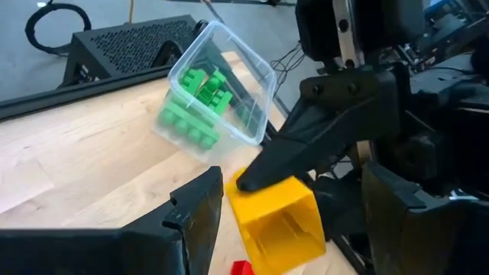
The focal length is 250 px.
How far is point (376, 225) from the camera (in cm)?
8.9
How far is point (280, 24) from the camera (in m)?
3.333
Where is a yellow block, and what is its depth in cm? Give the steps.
Position in the image: (276, 224)
Edge pixels: (239, 229), (315, 203)
Apparent size = √((315 - 239)² + (229 - 203)²) = 80 px
Real size ≈ 3.1 cm
Distance = focal length · real size / apparent size = 250 · 3.1 / 80 = 9.7 cm
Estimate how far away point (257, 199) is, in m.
0.101
